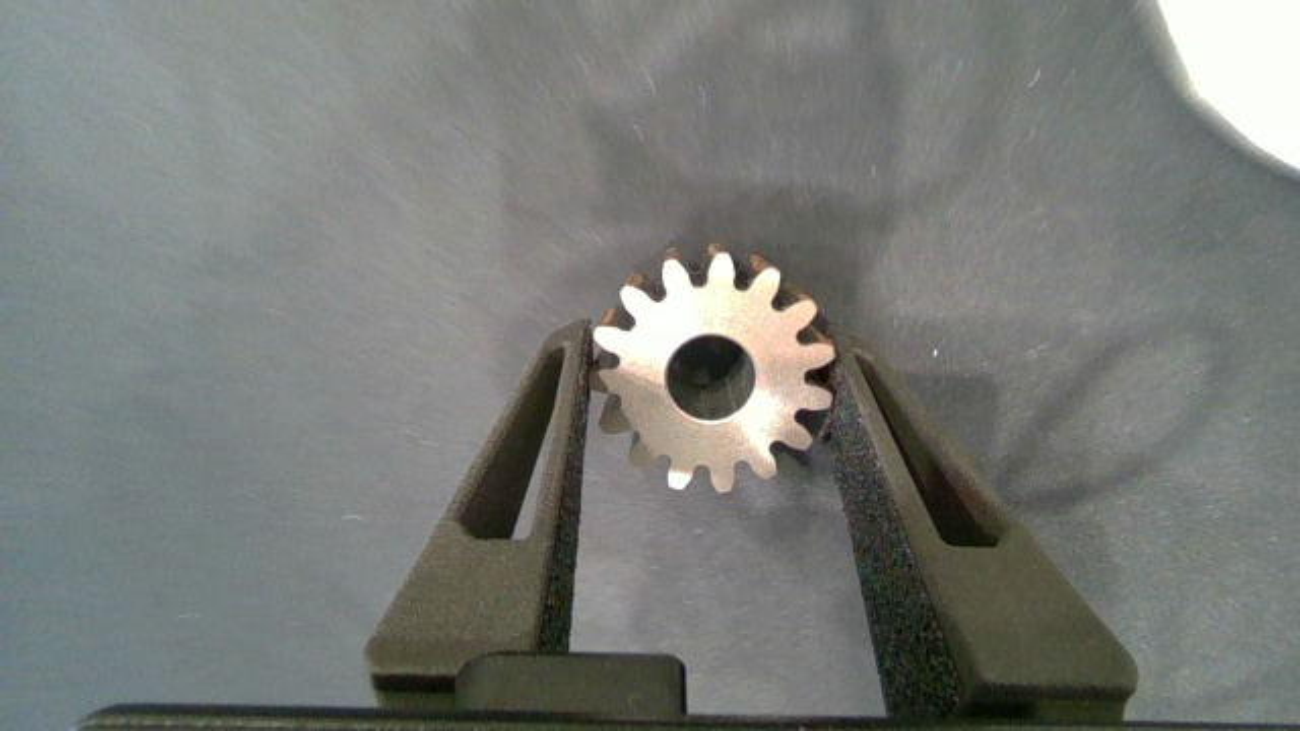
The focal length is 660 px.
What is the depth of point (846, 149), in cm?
13.2
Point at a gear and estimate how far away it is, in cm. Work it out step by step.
Location: (738, 336)
Edges: (657, 455), (779, 272)
Size in the image = √((779 − 657)² + (455 − 272)²) = 220 px
Actual size ≈ 4.0 cm
Distance = focal length × actual size ÷ size in the image = 660 × 4.0 ÷ 220 = 12.0 cm
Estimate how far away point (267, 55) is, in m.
0.135
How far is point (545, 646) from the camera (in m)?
0.070
